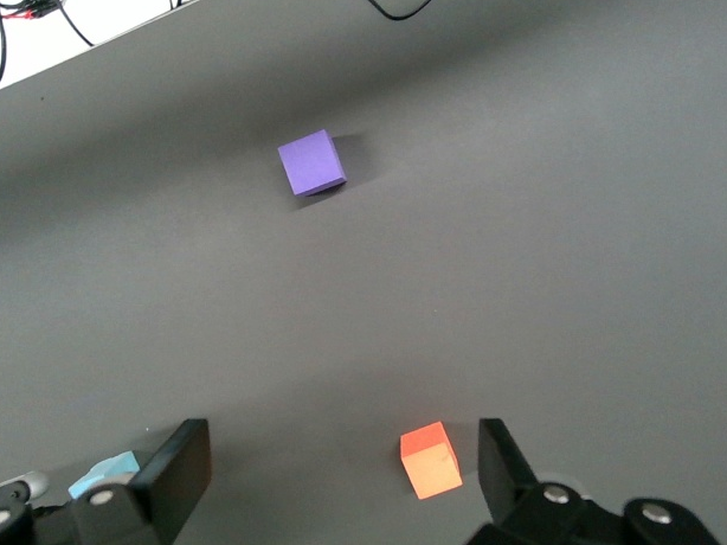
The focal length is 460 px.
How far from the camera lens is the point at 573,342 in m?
0.610

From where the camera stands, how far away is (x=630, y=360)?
60.8 cm

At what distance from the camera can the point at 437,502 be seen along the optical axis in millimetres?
655

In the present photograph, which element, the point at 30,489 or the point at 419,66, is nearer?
the point at 419,66

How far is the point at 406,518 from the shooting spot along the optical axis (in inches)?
26.03

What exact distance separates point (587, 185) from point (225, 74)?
0.492 meters

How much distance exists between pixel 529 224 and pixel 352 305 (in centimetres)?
25.7

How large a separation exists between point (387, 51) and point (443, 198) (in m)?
0.200

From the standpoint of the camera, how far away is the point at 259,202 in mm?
617

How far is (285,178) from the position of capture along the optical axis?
610mm

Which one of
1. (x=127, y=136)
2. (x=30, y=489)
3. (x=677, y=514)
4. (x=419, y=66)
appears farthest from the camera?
(x=30, y=489)

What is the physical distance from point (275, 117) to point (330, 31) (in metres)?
0.130

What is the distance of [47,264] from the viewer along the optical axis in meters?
0.650

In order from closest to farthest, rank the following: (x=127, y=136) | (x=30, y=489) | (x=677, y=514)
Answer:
(x=677, y=514)
(x=127, y=136)
(x=30, y=489)

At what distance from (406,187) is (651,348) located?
0.391 metres

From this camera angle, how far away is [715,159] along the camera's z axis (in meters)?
0.567

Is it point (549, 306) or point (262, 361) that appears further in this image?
point (262, 361)

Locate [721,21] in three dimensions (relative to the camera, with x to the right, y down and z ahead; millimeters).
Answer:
(432, -302, 548)

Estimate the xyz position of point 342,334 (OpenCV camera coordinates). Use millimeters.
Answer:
(-28, 85, 632)

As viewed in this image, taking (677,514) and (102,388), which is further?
(102,388)

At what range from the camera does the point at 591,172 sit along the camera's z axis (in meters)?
0.581

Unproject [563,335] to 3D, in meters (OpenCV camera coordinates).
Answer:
(0.267, 0.085, 0.610)

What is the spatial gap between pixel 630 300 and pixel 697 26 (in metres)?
0.343
